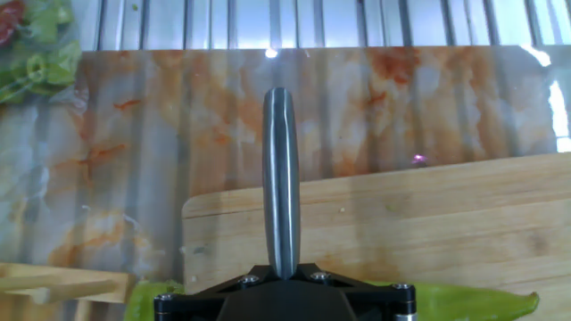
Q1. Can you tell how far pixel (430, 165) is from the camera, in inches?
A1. 13.5 inches

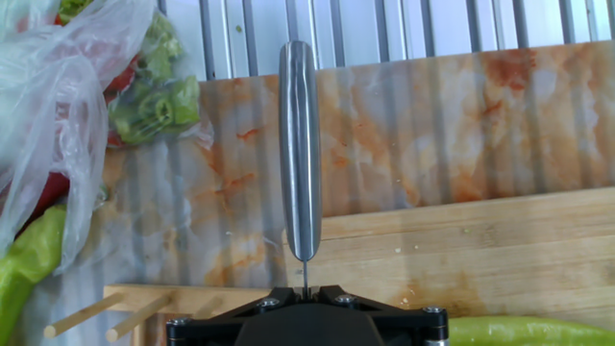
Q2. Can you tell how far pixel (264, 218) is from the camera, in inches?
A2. 15.6 inches

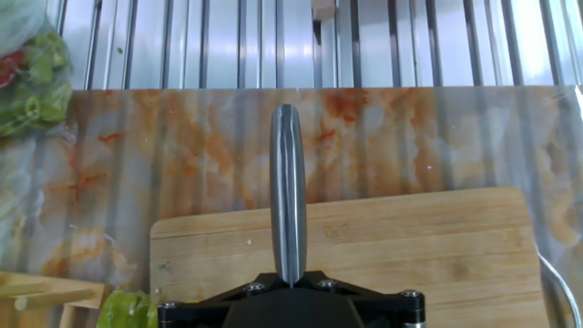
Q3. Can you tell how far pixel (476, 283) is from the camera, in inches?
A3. 14.0 inches

